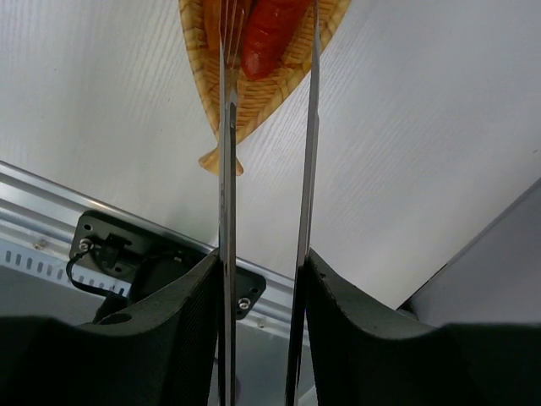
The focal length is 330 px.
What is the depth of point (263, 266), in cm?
35.5
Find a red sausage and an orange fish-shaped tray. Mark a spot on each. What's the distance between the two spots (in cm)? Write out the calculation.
Red sausage: at (275, 19), depth ≈ 20.0 cm
Orange fish-shaped tray: at (262, 96), depth ≈ 22.9 cm
Offset in the image plane ≈ 3.9 cm
Depth offset = 22.9 - 20.0 = 2.9 cm
Straight-line distance = √(offset in the image plane² + depth offset²) = √(3.9² + 2.9²) = 4.9 cm
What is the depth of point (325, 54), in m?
0.243
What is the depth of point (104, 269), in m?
0.346
